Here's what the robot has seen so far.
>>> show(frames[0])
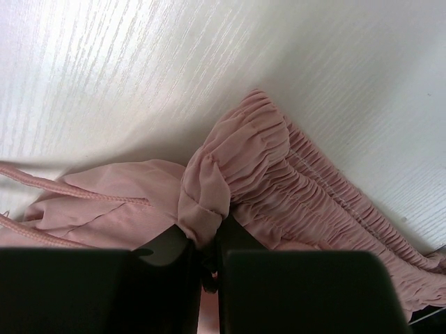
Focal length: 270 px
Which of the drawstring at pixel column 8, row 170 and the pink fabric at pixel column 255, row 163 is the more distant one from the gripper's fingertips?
The drawstring
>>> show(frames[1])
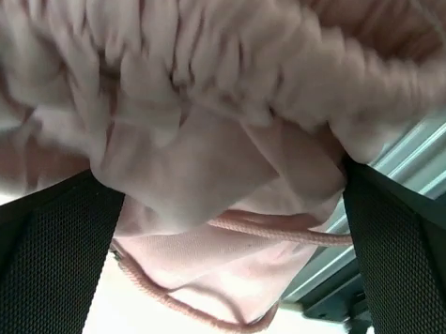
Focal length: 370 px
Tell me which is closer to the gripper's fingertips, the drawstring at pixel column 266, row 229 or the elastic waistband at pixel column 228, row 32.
The drawstring
